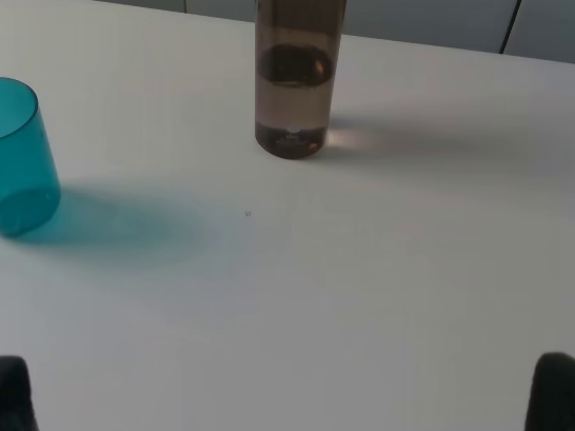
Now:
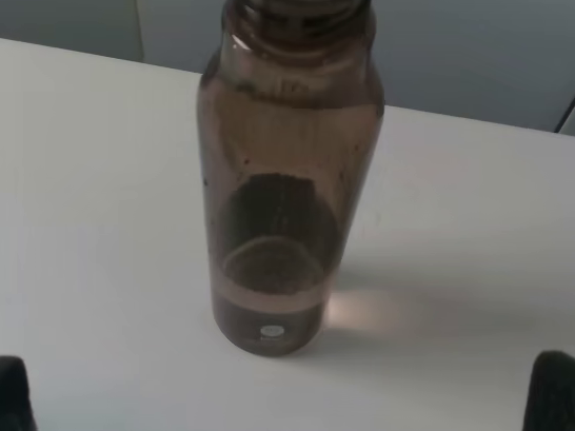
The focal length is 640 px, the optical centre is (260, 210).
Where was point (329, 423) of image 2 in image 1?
[331, 187]
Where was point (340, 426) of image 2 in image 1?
[338, 189]
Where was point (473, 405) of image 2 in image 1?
[423, 181]
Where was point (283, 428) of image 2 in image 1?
[302, 190]
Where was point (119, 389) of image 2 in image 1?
[197, 173]
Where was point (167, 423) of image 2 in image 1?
[229, 187]
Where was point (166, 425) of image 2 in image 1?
[229, 188]
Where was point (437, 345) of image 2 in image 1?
[400, 153]
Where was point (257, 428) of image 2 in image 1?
[286, 189]
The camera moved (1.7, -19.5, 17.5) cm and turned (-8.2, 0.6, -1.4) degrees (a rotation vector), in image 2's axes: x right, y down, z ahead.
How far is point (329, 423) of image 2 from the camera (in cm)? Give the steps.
In image 1: (331, 187)
Lens distortion: small
Corrected for the turn = (331, 187) rotated by (8.2, -0.6, 1.4) degrees = (327, 96)
Shift in y = 96 - 423 = -327 px
Pixels from centre = 96 - 210 = -114 px
Depth = (focal length * move down - pixels from centre * move ahead) / shift = (640 * (-19.5) - (-114) * 17.5) / (-327) = (-12480 - (-1995)) / (-327) = -10485 / (-327) = 32.1 cm
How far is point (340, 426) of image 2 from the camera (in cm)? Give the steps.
In image 1: (338, 189)
Lens distortion: small
Corrected for the turn = (338, 189) rotated by (8.2, -0.6, 1.4) degrees = (334, 98)
Shift in y = 98 - 426 = -328 px
Pixels from centre = 98 - 210 = -112 px
Depth = (focal length * move down - pixels from centre * move ahead) / shift = (640 * (-19.5) - (-112) * 17.5) / (-328) = (-12480 - (-1960)) / (-328) = -10520 / (-328) = 32.1 cm
